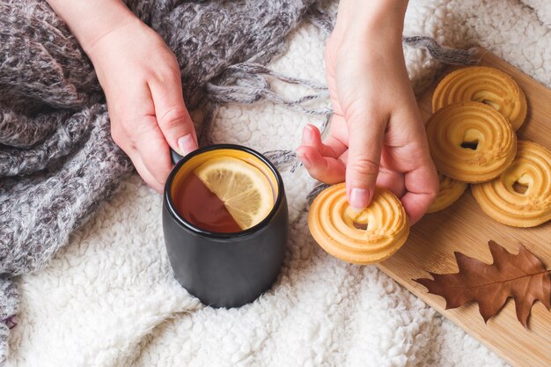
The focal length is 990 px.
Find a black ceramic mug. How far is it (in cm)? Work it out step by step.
Location: (224, 252)
Endpoints: (216, 144), (231, 306)
Size in the image = √((231 − 216)² + (306 − 144)²) = 163 px
True size ≈ 10.8 cm
Distance = focal length × true size / size in the image = 990 × 10.8 / 163 = 65.6 cm
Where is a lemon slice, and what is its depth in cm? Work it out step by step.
Location: (238, 188)
Endpoints: (207, 161), (267, 215)
Size in the image = √((267 − 207)² + (215 − 161)²) = 81 px
True size ≈ 5.3 cm
Distance = focal length × true size / size in the image = 990 × 5.3 / 81 = 64.8 cm
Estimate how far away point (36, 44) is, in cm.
71.5
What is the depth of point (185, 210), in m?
0.648
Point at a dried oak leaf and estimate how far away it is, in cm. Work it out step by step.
Location: (495, 282)
Endpoints: (414, 280), (549, 282)
Size in the image = √((549 − 414)² + (282 − 280)²) = 135 px
True size ≈ 9.6 cm
Distance = focal length × true size / size in the image = 990 × 9.6 / 135 = 70.4 cm
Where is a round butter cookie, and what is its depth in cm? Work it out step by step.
Location: (358, 226)
Endpoints: (308, 218), (408, 233)
Size in the image = √((408 − 308)² + (233 − 218)²) = 101 px
True size ≈ 6.8 cm
Distance = focal length × true size / size in the image = 990 × 6.8 / 101 = 66.7 cm
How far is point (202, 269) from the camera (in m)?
0.665
